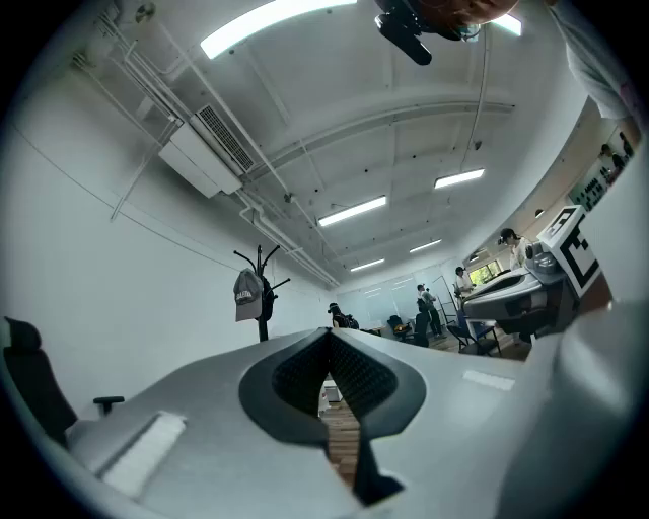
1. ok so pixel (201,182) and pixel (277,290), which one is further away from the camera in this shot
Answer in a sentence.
Pixel (277,290) is further.
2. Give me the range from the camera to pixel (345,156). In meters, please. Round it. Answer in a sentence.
I'd say 2.3 m.
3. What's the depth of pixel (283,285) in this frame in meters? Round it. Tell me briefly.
Around 3.1 m.
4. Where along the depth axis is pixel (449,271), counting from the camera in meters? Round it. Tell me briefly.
About 4.6 m.
